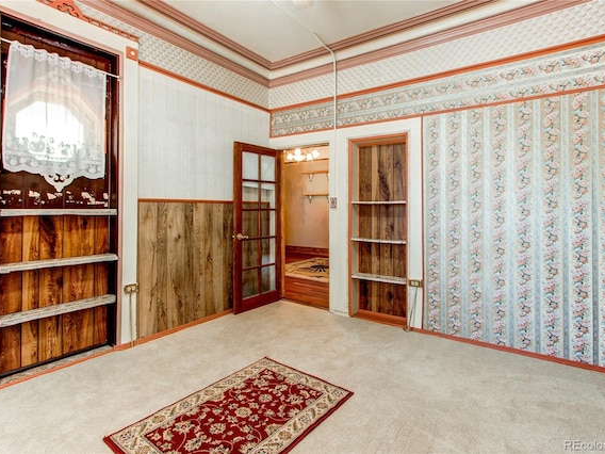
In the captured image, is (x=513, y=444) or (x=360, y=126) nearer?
(x=513, y=444)

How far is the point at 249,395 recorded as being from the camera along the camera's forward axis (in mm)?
2313

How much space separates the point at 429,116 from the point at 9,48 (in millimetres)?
3633

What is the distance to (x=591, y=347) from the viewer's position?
281cm

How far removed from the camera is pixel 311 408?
217cm

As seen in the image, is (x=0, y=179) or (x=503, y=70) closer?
(x=0, y=179)

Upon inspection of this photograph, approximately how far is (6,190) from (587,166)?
4508mm

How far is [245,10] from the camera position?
326 centimetres

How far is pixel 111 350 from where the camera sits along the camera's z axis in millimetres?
2961

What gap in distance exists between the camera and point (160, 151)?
3.35 meters

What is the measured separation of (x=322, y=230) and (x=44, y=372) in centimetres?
662

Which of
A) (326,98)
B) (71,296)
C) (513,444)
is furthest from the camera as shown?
(326,98)

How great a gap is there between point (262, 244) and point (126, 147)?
2.06m

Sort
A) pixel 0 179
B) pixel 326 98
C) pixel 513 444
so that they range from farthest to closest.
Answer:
pixel 326 98 → pixel 0 179 → pixel 513 444

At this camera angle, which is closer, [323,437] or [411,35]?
[323,437]

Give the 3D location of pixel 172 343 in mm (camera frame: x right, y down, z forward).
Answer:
(-1249, 1114, 3185)

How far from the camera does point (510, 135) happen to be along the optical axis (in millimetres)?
3120

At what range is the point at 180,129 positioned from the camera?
11.6ft

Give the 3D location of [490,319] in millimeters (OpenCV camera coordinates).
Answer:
(1764, 867, 3235)

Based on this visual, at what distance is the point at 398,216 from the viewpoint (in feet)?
13.2

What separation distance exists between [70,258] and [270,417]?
202cm

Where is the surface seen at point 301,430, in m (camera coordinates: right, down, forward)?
(-0.01, 1.18, 1.96)

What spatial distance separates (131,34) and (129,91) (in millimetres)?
534
